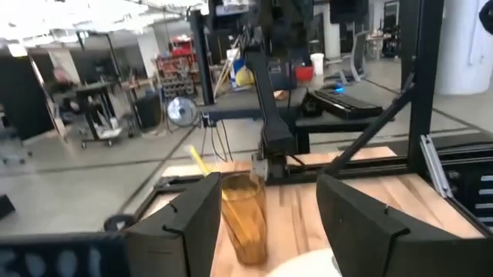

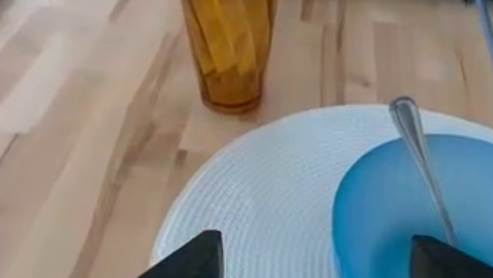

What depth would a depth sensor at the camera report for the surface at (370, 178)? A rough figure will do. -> 1 foot.
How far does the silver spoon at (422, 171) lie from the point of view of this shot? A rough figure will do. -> 1 foot.
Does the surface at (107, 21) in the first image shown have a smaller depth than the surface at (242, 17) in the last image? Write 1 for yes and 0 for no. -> 0
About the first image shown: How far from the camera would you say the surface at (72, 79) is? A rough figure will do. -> 13 feet.
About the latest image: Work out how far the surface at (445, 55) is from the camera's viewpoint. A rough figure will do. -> 2 feet.
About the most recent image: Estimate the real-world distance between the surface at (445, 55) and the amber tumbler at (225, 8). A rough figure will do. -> 1 foot.
